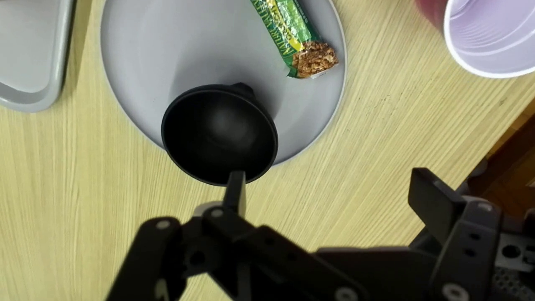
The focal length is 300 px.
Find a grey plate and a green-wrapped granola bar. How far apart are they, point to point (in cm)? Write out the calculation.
Grey plate: pixel (181, 44), depth ≈ 33.1 cm
Green-wrapped granola bar: pixel (309, 55), depth ≈ 30.6 cm
Gap across the image ≈ 13.7 cm
Depth gap = 33.1 − 30.6 = 2.5 cm
Straight-line distance = √(gap across the image² + depth gap²) = √(13.7² + 2.5²) = 13.9 cm
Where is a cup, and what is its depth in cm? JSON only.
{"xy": [485, 27], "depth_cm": 25.8}
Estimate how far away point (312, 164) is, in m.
0.404
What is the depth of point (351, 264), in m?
0.088
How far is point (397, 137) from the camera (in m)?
0.373
